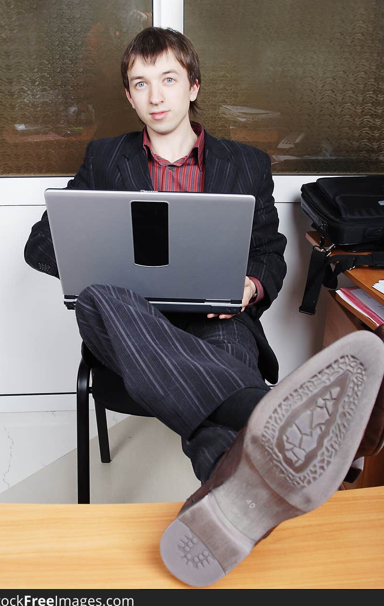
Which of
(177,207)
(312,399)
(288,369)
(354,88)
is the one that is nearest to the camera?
(312,399)

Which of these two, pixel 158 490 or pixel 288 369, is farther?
pixel 288 369

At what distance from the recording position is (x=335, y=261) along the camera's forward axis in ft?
4.72

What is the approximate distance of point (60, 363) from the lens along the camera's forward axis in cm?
198

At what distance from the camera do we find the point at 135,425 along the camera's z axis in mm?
1929

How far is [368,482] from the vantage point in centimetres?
144

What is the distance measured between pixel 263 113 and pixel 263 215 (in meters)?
0.45

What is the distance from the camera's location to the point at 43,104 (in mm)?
1702

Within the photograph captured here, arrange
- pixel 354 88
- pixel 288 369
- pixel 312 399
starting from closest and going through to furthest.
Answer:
pixel 312 399, pixel 354 88, pixel 288 369

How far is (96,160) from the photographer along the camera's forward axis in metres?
1.50

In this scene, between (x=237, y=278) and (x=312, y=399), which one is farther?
(x=237, y=278)

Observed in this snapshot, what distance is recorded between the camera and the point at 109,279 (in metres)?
1.12

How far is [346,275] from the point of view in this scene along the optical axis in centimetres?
140

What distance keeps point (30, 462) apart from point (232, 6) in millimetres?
1549

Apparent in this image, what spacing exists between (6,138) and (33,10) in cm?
39

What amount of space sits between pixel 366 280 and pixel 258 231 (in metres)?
0.33

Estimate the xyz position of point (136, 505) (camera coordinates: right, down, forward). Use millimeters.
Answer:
(-83, 304, 814)

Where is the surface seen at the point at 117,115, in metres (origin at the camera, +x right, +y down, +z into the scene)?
(-0.24, -0.61, 1.73)

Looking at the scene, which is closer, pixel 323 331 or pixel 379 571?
pixel 379 571

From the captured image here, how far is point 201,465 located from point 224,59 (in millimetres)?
1317

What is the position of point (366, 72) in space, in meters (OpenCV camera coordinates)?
(0.56, -0.74, 1.72)

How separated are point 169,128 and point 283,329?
0.91 metres

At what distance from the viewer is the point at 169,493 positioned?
1.59m
